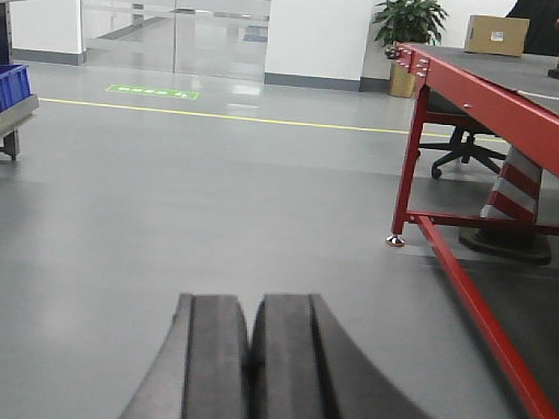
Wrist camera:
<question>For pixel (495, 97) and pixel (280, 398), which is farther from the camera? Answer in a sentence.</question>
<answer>Pixel (495, 97) is further.</answer>
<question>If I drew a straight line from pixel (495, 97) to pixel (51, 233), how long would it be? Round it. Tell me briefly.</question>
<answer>Just about 168 centimetres.</answer>
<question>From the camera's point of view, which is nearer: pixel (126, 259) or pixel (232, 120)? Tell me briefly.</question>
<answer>Going with pixel (126, 259).</answer>
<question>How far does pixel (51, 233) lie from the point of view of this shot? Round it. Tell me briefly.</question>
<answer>Roughly 211 centimetres from the viewpoint.</answer>
